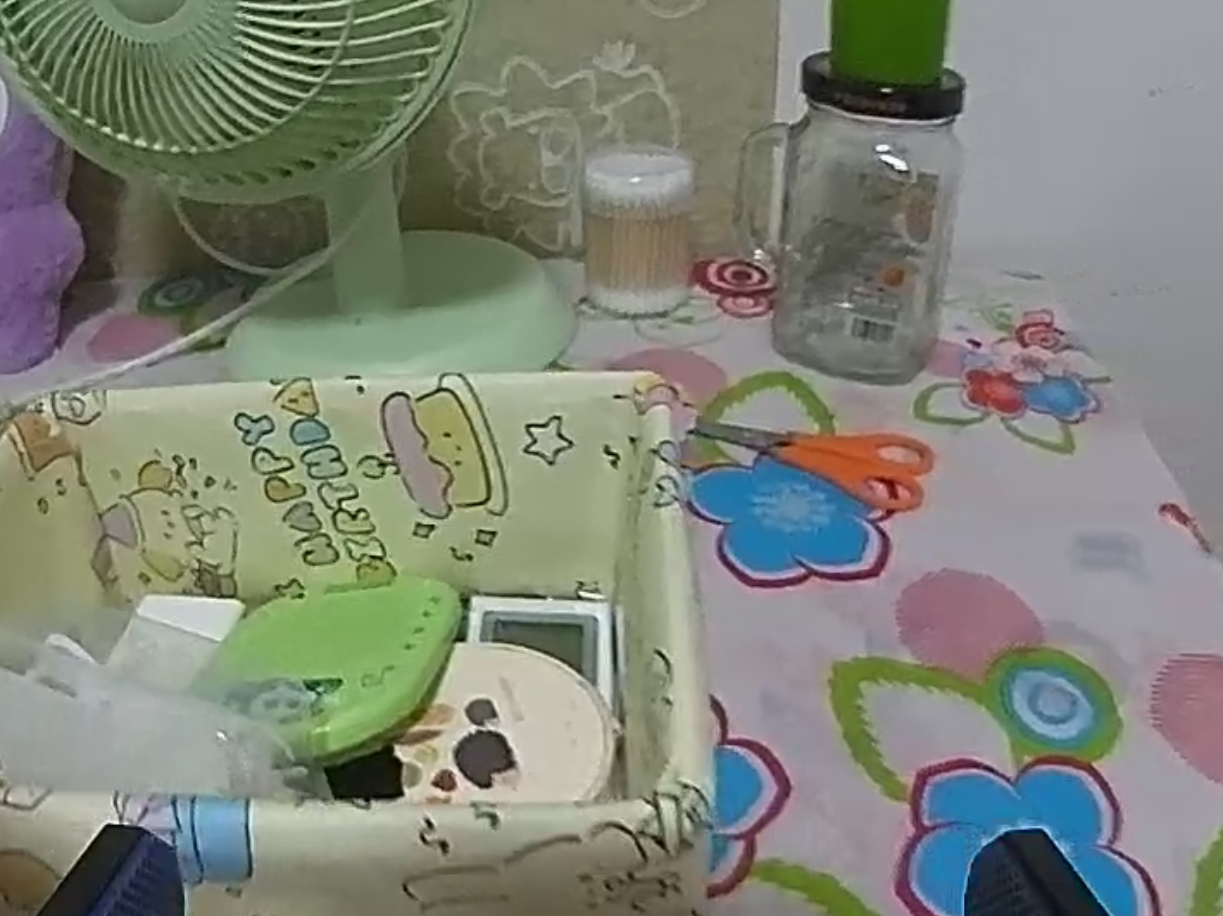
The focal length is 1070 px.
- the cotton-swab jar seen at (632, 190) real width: 53 mm
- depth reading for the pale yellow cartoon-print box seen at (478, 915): 196 mm
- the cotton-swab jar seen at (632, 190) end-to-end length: 85 mm
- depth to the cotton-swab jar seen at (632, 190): 493 mm
